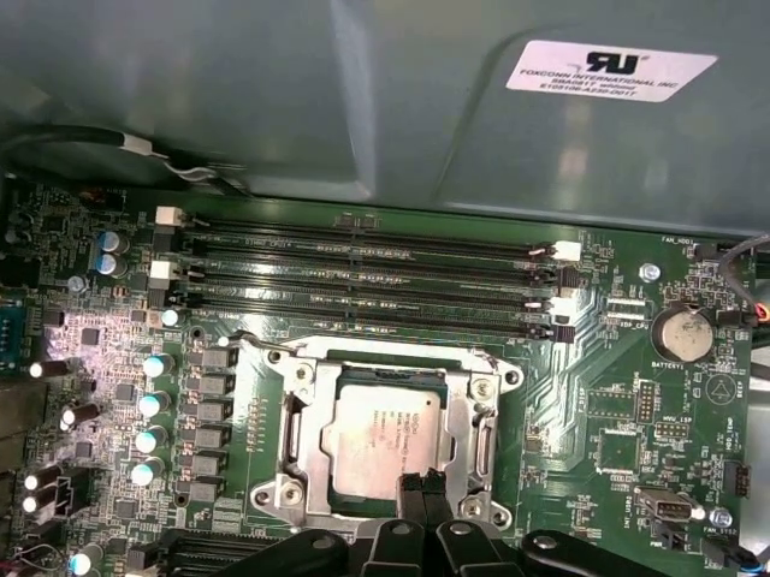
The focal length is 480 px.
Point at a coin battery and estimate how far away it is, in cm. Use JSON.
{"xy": [679, 332], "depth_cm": 18.3}
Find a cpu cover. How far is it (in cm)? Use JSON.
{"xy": [315, 421], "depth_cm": 18.0}
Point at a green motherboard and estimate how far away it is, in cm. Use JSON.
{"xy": [626, 397], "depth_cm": 18.8}
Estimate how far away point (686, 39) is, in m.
0.070
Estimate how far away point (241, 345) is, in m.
0.188
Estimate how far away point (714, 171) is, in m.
0.123
